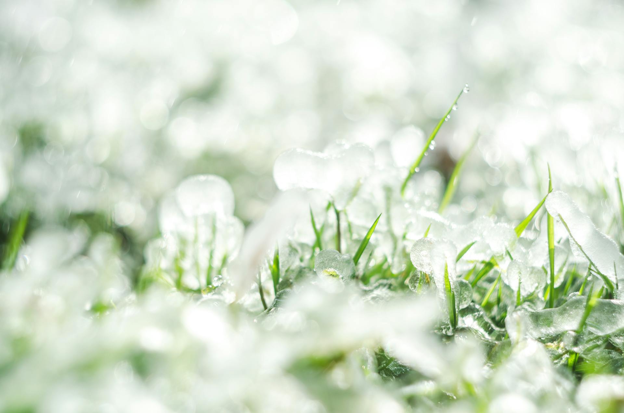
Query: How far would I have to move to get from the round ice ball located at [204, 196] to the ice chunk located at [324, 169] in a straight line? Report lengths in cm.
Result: Just about 2.8 cm.
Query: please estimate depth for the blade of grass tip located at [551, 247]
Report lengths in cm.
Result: Estimated at 13.3 cm.
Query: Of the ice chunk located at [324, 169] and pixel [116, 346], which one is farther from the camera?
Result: The ice chunk located at [324, 169] is the farther one.
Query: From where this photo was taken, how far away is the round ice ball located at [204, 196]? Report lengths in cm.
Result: Looks like 15.0 cm.
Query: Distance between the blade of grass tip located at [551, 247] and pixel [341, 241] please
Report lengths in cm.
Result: Estimated: 4.4 cm.
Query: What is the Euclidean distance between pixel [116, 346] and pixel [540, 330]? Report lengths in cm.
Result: It's about 7.6 cm.
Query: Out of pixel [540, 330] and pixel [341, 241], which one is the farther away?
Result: Pixel [341, 241] is the farther one.
